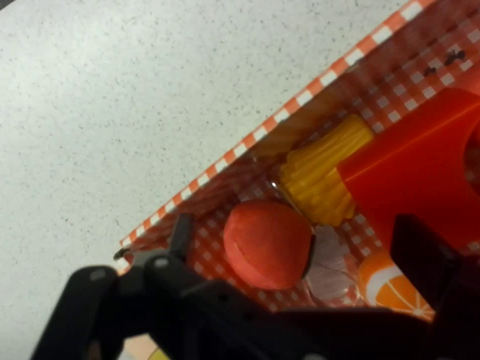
* **width across the probable strawberry plushie:** 4.8 centimeters.
* **the orange slice camera depth:** 20.3 centimeters.
* **depth at the probable strawberry plushie:** 19.1 centimeters.
